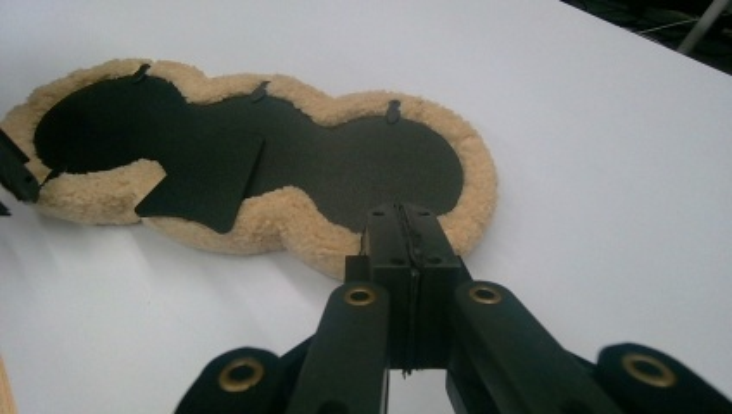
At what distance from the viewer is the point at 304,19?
1.153 feet

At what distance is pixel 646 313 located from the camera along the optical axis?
19.7cm

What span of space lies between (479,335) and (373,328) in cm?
1.7

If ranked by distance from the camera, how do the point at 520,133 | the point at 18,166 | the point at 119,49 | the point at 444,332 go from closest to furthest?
the point at 444,332 → the point at 18,166 → the point at 520,133 → the point at 119,49

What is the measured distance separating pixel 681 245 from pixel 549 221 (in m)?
0.077

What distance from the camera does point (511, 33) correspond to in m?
0.347

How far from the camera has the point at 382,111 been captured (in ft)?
0.783

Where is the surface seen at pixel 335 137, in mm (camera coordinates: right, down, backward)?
(-18, -42, -228)

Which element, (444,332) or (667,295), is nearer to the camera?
(444,332)

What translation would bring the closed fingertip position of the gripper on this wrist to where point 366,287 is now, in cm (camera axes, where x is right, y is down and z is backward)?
(-0.9, 1.0, 3.7)

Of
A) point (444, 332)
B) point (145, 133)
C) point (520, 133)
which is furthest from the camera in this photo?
point (520, 133)

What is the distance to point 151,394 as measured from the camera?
0.168m

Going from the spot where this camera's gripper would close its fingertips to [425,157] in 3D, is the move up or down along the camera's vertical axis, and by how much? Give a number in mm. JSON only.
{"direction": "up", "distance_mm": 35}

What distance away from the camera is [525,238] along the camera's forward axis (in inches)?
8.67

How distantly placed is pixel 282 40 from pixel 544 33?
24.2 cm

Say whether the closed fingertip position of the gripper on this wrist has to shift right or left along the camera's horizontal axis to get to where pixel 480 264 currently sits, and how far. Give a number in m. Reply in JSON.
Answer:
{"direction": "right", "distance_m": 0.056}

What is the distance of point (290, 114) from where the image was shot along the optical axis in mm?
238

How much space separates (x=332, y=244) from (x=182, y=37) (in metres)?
0.267

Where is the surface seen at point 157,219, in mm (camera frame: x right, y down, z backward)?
(-108, 7, -195)

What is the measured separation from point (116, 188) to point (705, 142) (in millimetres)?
392

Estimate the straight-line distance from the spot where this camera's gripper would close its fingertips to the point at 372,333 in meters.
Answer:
0.053

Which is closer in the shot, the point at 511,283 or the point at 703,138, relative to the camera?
the point at 511,283

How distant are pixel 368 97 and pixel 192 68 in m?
0.127

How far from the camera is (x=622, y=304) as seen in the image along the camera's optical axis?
19.9 cm

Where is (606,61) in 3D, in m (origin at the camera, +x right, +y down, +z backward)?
(0.212, -0.128, -0.327)

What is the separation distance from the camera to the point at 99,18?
34.3 centimetres

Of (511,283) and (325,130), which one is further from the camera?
(325,130)
